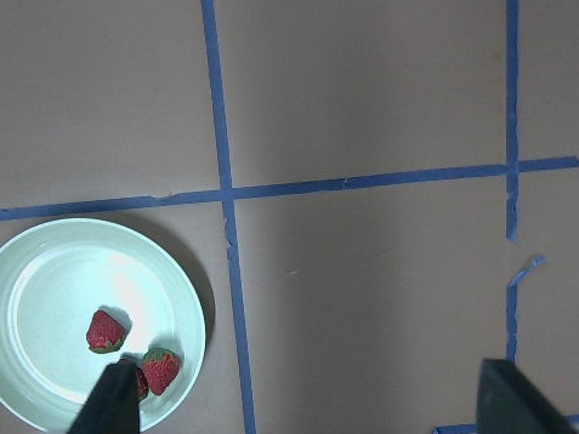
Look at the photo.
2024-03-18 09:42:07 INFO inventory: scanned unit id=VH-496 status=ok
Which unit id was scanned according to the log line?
The scanned unit id was VH-496.

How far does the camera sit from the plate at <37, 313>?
Looks like 47.8 centimetres.

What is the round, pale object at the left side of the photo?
A plate

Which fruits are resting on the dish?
Strawberries

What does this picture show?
A robot gripper's view looks down on a grey surface marked with blue tape lines, with a pale plate of strawberries at the left.

